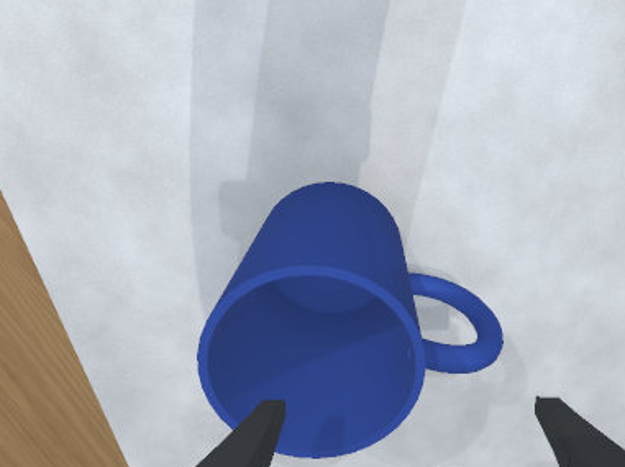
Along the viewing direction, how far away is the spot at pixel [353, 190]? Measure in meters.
0.233 meters
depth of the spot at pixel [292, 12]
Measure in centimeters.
22.2 centimeters
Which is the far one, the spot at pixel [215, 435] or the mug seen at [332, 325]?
The spot at pixel [215, 435]
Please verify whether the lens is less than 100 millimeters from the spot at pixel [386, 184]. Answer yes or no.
No
